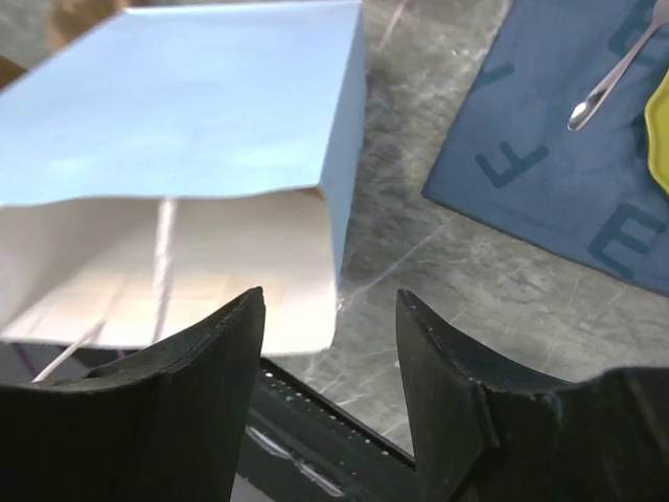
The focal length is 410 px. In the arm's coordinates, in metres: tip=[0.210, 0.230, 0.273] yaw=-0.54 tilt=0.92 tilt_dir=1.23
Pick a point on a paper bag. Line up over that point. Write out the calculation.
Paper bag: at (224, 110)
Going straight down, the gripper lands at: (408, 273)
Offset right in the image ~ -0.064 m
Offset up in the image ~ 0.087 m
Image right, in the arm's axes = (cos(yaw), sin(yaw)) = (cos(-0.54), sin(-0.54)) = (0.858, -0.514)
Image up, in the arm's axes = (-sin(yaw), cos(yaw)) = (0.514, 0.858)
Move = offset right * image right + offset up * image up = -0.064 * (0.858, -0.514) + 0.087 * (0.514, 0.858) = (-0.010, 0.108) m
Target = tip + move = (0.210, 0.230) + (-0.010, 0.108) = (0.200, 0.338) m
Length of the move = sqrt((-0.010)**2 + 0.108**2) = 0.108 m
Lined up before moving (within 0.02 m)? 0.108 >= 0.02, so no
